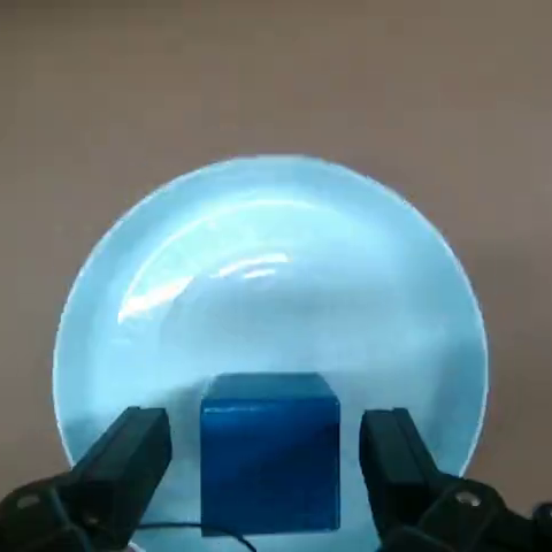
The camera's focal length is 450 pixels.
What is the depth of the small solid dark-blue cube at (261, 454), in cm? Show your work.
Physical span ≈ 4.8 cm
Endpoints: (200, 454), (338, 454)
Span in the image = 338 - 200 = 138 px
Depth = focal length * physical span / span in the image = 450 * 4.8 / 138 = 15.7 cm
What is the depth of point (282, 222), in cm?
20.3
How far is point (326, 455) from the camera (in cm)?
15.7
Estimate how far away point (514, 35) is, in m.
0.223
